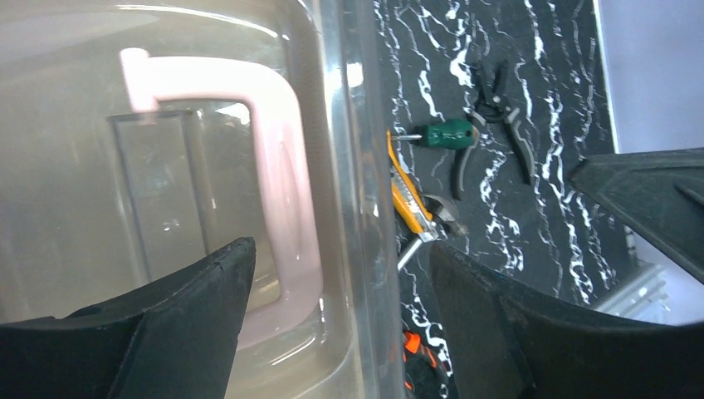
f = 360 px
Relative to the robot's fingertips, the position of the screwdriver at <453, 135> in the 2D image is higher.
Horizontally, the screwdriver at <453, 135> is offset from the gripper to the right.
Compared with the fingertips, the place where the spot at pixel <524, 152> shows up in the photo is higher.
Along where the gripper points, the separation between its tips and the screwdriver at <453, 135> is 0.22 m.
